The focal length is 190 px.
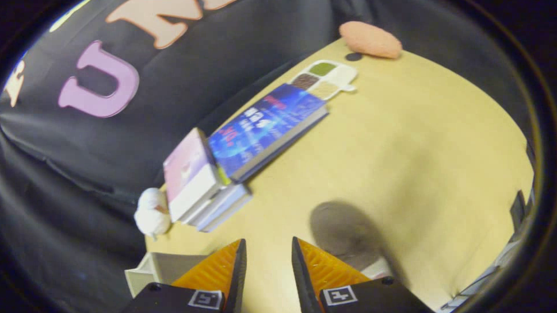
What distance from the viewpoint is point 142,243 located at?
584 millimetres

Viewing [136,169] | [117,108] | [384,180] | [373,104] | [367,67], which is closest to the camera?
[384,180]

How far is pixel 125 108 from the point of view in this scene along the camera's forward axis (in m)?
0.484

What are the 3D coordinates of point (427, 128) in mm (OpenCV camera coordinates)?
(264, -64, 253)

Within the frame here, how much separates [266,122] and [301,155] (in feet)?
0.366

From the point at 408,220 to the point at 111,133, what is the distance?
0.887 meters

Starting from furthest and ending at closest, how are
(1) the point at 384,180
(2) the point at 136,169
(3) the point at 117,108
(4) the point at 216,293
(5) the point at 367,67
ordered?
(2) the point at 136,169
(3) the point at 117,108
(5) the point at 367,67
(1) the point at 384,180
(4) the point at 216,293

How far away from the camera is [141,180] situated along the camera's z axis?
0.685 meters

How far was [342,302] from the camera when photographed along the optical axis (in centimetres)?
5.2

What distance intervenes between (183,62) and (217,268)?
26.24 inches

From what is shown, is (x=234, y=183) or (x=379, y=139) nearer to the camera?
(x=379, y=139)

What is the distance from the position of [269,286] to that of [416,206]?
0.956 feet

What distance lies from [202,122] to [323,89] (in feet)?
1.614

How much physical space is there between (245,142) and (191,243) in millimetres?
334

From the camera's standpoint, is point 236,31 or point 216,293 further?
point 236,31

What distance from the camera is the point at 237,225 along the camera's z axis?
0.362 metres

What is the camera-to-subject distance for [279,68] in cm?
68.9

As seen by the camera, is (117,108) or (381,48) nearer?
(381,48)

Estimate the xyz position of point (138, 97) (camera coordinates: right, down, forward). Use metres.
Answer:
(-0.476, -0.251, 0.490)

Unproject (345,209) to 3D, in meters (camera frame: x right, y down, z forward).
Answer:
(0.105, 0.092, 0.267)

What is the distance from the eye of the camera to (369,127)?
1.034 ft

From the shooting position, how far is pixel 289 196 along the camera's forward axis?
33.5cm

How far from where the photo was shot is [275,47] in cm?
60.3
